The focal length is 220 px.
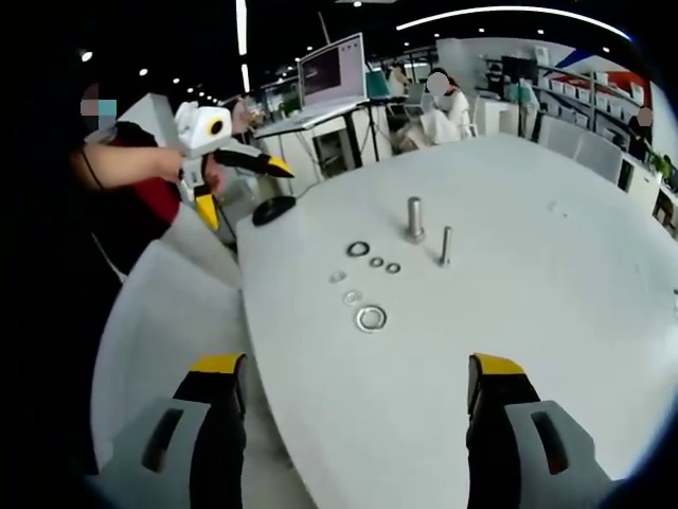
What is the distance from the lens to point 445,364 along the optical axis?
187 mm

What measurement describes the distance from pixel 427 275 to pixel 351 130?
0.734 meters

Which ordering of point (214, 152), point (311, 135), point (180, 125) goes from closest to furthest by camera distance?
point (180, 125) < point (214, 152) < point (311, 135)

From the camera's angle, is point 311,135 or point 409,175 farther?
point 311,135

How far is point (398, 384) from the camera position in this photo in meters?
0.184

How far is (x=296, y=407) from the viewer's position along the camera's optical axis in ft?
0.602

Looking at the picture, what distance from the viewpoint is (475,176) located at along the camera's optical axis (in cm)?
44.1

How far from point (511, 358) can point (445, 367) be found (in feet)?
0.240

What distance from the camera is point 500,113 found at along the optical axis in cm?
213.6

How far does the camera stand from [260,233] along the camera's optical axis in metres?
0.432

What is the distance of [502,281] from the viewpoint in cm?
23.4

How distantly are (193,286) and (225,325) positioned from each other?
70mm

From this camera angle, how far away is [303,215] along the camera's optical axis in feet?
1.462

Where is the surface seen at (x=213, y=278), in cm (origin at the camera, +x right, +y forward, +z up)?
(-19.8, 29.4, -2.9)

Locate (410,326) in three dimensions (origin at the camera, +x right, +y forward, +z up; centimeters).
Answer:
(6.8, 22.7, -7.1)

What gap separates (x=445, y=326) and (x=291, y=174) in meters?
0.296

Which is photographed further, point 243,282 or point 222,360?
point 243,282

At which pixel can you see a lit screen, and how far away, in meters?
(333, 70), 0.554 meters
